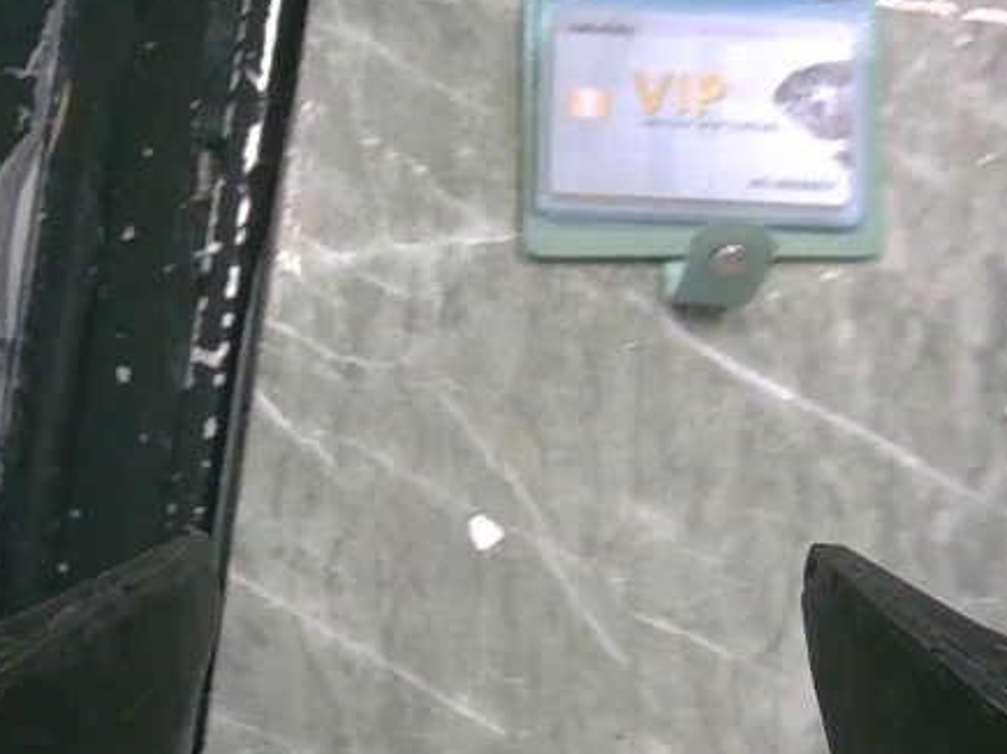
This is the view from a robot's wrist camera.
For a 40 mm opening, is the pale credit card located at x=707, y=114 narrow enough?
No
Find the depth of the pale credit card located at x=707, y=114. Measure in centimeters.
Roughly 28.6 cm
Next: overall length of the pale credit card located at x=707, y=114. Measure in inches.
Roughly 3.5 in
